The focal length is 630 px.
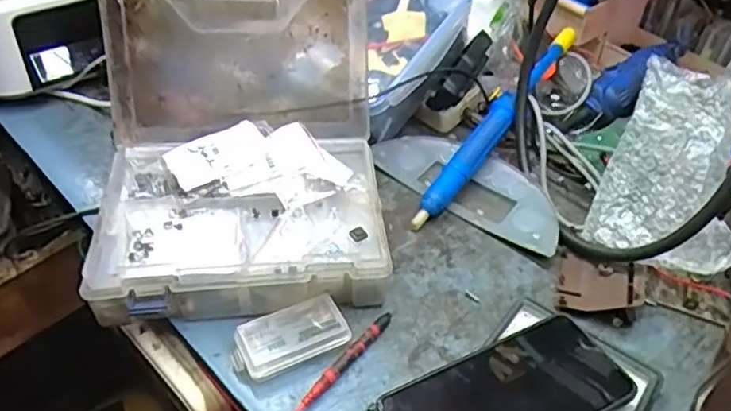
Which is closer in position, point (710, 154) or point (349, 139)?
point (710, 154)

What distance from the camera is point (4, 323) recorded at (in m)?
0.689

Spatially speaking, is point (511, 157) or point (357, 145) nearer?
point (357, 145)

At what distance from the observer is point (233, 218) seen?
1.727 ft

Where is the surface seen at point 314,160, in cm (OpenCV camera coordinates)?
(-4.6, -4.1, 56.1)

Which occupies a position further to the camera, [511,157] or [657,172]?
[511,157]

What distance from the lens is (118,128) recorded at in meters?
0.577

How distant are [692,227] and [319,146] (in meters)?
0.324

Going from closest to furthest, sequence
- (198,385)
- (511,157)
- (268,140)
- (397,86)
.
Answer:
(198,385), (268,140), (397,86), (511,157)

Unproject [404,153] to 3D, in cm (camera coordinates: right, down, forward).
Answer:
(4.3, -5.6, 67.9)

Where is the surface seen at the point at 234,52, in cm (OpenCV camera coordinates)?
(-12.0, -14.1, 57.8)

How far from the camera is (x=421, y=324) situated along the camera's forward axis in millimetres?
521

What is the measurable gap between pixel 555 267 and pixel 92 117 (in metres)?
0.513

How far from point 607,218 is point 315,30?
322 millimetres

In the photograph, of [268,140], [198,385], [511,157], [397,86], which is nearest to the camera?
[198,385]

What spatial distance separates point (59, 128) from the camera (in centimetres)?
66.5

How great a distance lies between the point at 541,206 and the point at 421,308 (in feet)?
0.552

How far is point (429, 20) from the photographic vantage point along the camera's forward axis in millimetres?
707

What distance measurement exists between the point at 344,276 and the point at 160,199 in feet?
0.548

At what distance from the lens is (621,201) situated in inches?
22.29

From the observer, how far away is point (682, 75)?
53.6 centimetres

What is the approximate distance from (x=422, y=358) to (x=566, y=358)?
0.383ft

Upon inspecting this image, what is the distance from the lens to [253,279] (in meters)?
0.487
